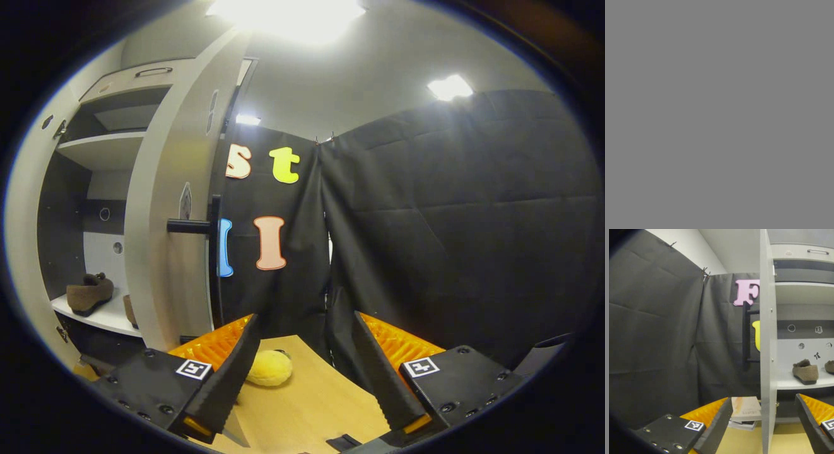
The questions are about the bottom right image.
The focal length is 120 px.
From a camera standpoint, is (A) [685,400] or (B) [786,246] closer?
(B) [786,246]

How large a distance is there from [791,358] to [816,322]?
0.292 m

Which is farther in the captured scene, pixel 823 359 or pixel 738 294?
pixel 738 294

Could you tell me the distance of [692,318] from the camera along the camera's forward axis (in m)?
1.259

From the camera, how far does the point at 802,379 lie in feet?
1.365

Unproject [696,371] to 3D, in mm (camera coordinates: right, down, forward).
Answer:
(-277, 355, 1267)

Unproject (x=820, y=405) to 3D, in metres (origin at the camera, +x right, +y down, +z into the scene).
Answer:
(0.103, 0.088, 0.087)

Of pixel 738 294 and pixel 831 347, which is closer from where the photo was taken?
pixel 831 347

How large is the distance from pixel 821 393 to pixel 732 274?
5.109 ft

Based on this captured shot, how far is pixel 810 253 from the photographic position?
0.340 m

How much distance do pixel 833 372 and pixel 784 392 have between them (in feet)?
1.031

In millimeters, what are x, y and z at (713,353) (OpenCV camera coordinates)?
(-80, 129, 1221)

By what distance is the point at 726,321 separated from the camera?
1202 mm

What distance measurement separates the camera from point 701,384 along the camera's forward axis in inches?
49.92

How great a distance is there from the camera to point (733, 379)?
1.158 meters

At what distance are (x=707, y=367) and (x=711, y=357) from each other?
128 millimetres

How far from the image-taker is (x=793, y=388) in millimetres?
389

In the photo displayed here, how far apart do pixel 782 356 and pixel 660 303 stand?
3.461ft

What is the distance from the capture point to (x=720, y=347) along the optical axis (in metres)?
1.201

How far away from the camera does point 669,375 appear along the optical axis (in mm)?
971
